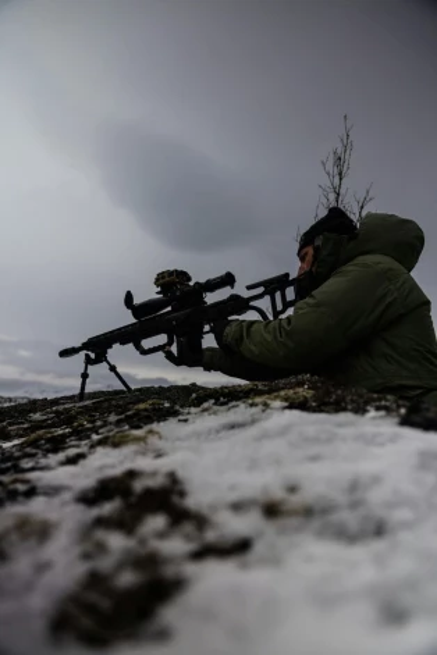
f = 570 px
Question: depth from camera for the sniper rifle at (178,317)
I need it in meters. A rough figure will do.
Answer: 2.0 m.

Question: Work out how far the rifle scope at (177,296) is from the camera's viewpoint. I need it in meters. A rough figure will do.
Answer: 2.1 m.

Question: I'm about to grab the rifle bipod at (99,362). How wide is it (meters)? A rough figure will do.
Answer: 0.2 m.

